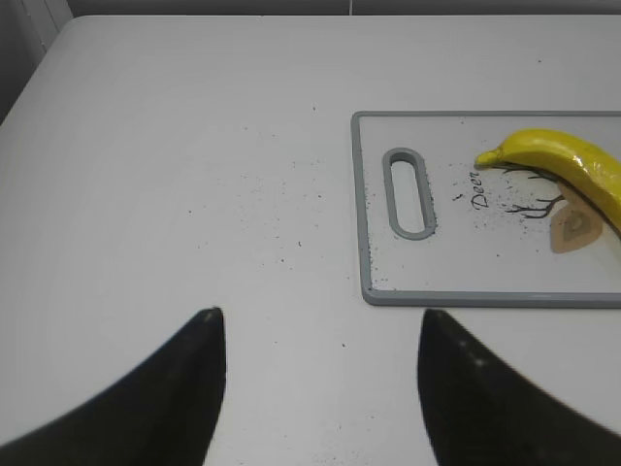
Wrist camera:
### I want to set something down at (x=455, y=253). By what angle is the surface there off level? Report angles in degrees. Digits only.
0

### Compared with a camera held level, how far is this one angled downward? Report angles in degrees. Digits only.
54

